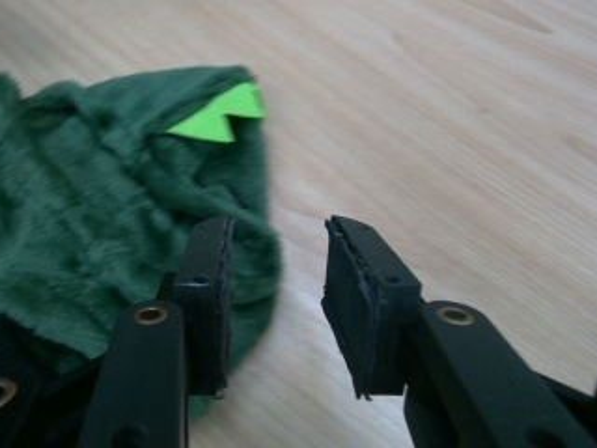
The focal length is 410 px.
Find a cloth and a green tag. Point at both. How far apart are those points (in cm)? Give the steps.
Cloth: pixel (43, 198), depth ≈ 15.8 cm
Green tag: pixel (206, 126), depth ≈ 15.9 cm
Gap across the image ≈ 6.9 cm
Depth gap = 15.9 - 15.8 = 0.1 cm
Total distance = √(gap across the image² + depth gap²) = √(6.9² + 0.1²) = 6.9 cm
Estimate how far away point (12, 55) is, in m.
0.21
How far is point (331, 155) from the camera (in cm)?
17.8
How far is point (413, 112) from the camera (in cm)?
18.5
